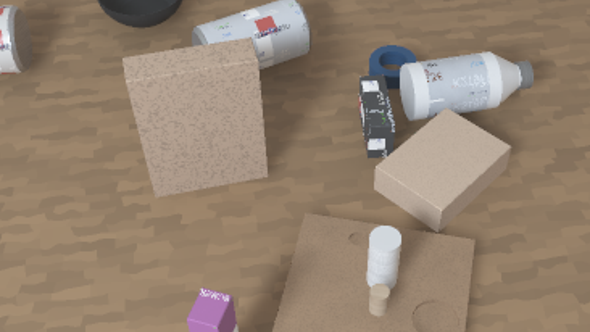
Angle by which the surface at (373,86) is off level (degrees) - 0°
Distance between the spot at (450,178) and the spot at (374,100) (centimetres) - 11.9 cm
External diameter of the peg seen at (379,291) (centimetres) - 1.7 cm
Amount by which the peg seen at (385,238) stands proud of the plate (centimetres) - 6.2 cm
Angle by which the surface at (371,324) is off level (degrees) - 1°
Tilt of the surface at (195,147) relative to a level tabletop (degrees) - 90°
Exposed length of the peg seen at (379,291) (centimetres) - 2.7 cm
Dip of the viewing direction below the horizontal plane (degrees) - 48°
